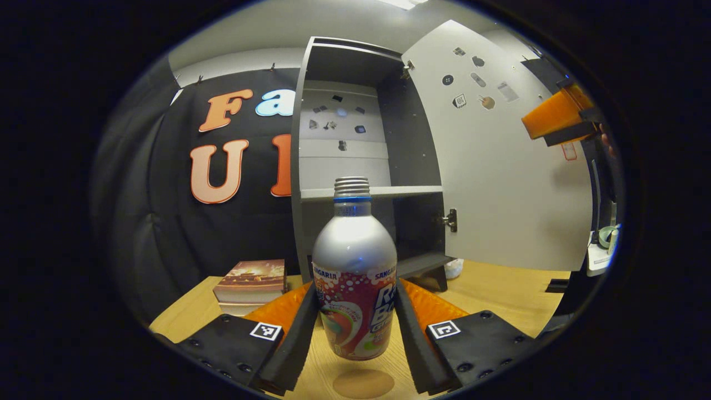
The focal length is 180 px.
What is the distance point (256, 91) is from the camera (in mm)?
670

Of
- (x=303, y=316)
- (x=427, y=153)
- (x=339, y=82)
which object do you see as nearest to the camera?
(x=303, y=316)

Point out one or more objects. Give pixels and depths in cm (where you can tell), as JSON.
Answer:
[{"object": "round brown coaster", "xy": [364, 383]}, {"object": "silver bottle", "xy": [354, 278], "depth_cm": 9.8}, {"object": "book", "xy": [250, 280], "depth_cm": 33.2}, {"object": "grey cabinet", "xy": [303, 166]}, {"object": "wooden table", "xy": [500, 294]}]

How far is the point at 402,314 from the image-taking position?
9.0cm

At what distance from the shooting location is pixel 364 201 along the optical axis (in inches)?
4.64

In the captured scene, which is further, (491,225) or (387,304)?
(491,225)

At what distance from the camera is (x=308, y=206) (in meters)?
0.540

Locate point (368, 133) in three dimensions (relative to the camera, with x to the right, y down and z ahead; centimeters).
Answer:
(5.6, -30.7, 64.5)

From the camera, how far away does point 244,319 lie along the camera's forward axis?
0.065 metres

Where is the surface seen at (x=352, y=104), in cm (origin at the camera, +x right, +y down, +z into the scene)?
(-0.8, -46.5, 63.9)

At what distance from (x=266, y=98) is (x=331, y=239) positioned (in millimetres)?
963

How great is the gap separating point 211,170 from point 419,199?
2.685 ft

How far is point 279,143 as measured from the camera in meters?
0.666

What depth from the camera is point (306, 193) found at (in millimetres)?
281

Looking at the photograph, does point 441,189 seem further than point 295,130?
Yes

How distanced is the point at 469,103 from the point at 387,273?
0.425m

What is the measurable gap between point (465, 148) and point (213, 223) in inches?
35.39

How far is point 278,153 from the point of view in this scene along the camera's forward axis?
2.182 feet
